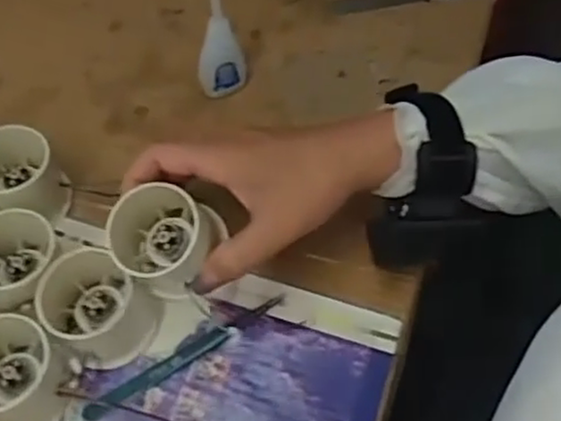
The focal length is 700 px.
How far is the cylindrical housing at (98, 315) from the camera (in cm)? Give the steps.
Endpoints: (50, 265), (145, 352)
True size ≈ 7.3 cm
Apparent size = √((145 - 50)² + (352 - 265)²) = 129 px
Distance from the camera = focal length × true size / apparent size = 700 × 7.3 / 129 = 39.6 cm
